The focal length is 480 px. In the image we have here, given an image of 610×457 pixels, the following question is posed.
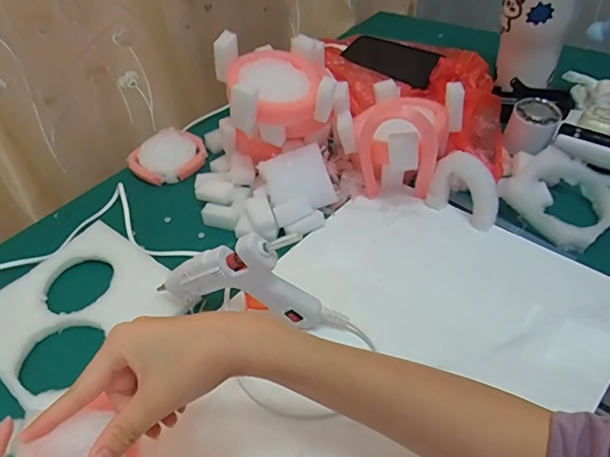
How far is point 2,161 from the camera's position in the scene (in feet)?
1.963

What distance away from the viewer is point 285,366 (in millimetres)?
271

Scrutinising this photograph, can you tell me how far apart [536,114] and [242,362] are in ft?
1.622

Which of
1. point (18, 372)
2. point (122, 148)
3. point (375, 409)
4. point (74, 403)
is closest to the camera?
point (74, 403)

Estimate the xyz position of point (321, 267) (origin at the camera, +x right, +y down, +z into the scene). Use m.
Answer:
(0.017, 0.040, 0.502)

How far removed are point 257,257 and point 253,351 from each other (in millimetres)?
132

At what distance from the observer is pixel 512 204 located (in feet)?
1.719

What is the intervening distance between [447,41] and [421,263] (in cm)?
57.1

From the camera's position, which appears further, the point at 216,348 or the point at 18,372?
the point at 18,372

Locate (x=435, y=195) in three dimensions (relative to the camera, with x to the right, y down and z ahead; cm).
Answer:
(14.6, -3.7, 54.4)

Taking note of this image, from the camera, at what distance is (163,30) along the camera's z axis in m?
0.751

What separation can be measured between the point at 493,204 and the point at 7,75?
627 mm

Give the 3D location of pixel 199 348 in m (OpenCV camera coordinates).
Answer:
(-0.058, 0.066, 0.260)

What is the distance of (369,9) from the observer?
1.032m

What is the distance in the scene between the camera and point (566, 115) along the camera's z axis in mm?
646

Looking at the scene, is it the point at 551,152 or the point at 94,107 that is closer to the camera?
the point at 551,152

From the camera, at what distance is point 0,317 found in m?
0.469

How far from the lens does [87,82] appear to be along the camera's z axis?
27.61 inches

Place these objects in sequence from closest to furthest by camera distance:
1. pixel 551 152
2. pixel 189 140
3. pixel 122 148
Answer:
pixel 551 152 → pixel 189 140 → pixel 122 148

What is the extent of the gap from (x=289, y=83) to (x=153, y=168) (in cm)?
23.1

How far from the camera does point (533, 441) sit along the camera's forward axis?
0.990 ft

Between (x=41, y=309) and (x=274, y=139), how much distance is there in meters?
0.306
